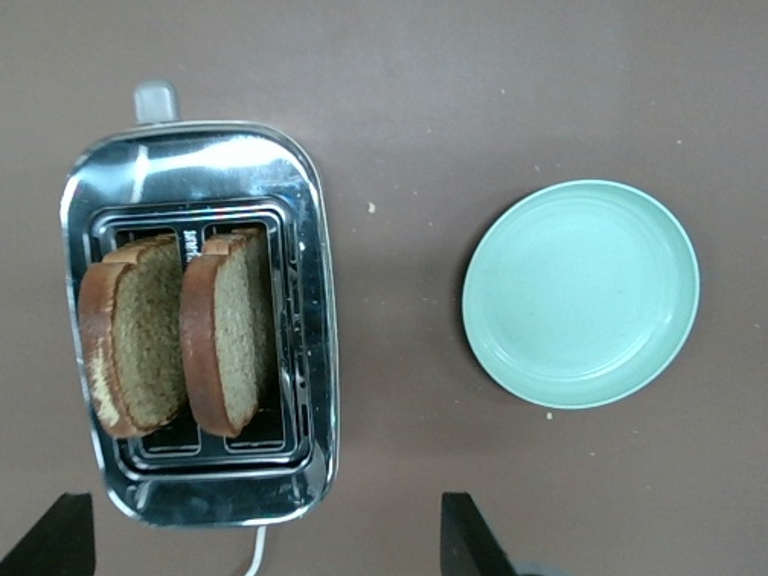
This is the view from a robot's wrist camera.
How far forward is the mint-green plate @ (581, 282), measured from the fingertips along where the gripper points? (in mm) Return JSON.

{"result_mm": 352}

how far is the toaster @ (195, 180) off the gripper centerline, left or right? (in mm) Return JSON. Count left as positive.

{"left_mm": 52}

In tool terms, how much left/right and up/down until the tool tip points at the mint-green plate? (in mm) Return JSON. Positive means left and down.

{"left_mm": -249, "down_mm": -31}

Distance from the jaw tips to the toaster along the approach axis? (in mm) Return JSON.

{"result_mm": 176}

